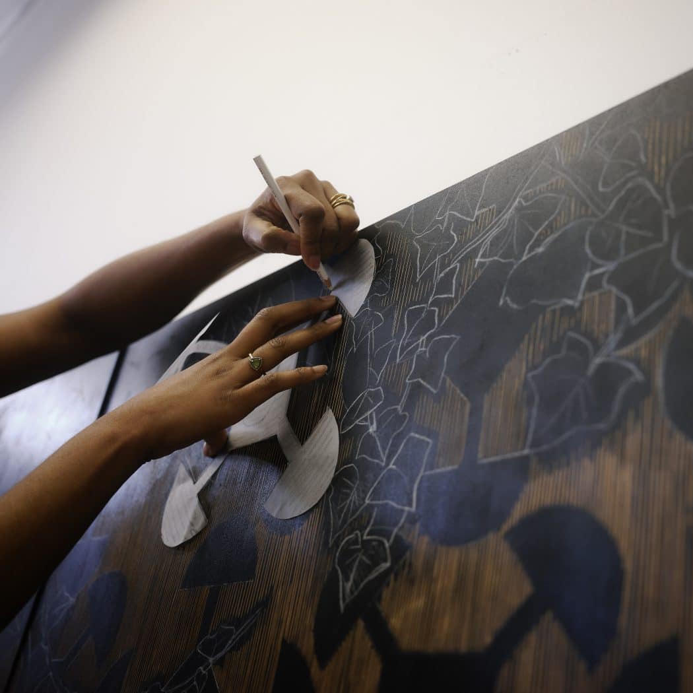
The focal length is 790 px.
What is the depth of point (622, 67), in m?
0.597
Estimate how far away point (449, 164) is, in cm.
70.0
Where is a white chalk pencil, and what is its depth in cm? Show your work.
Position in the image: (288, 212)
Endpoints: (256, 156), (331, 288)
Apparent size = √((331 - 256)² + (288 - 156)²) = 152 px
Actual size ≈ 11.5 cm
Distance = focal length · actual size / apparent size = 790 · 11.5 / 152 = 59.8 cm
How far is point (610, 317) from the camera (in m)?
0.452
